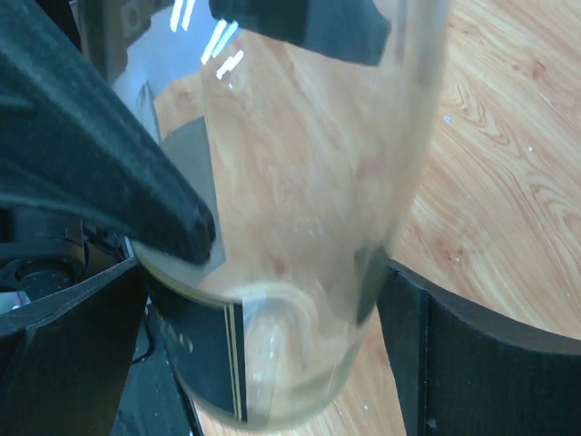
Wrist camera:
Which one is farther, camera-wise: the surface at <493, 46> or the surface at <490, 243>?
surface at <493, 46>
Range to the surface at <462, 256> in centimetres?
35.6
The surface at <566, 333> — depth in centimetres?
31.3
